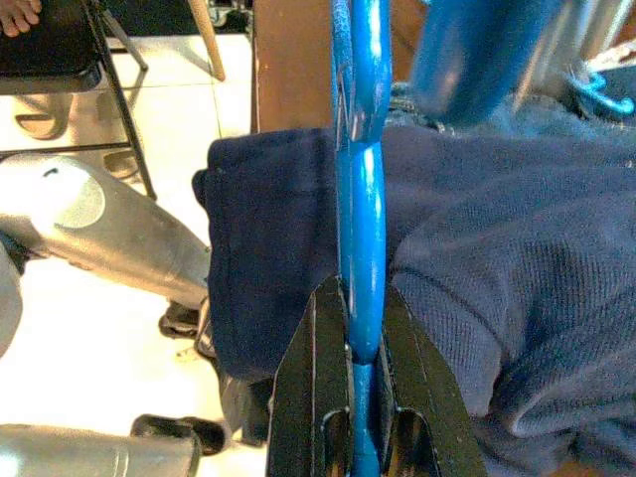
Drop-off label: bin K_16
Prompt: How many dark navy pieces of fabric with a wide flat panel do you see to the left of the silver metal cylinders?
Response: None

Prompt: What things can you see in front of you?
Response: Navy fabric, a blue rod-like object, silver metal parts, a pale tiled floor

Prompt: What's the distance to the spot located at (x=517, y=258) from the camera position in cm?
Response: 12.7cm.

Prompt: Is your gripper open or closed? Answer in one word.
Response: Closed

Prompt: Could you estimate how far point (x=612, y=453) is from the camera in cm?
Response: 15.9cm.

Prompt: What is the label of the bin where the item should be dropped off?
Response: K_16

Prompt: From the camera's point of view, is point (x=434, y=183) more than 30cm away? Yes or no?
Response: No.

Prompt: Find how much deeper point (x=447, y=218) is than point (x=519, y=253) in this image. Give it in cm.
Response: 2.3cm.

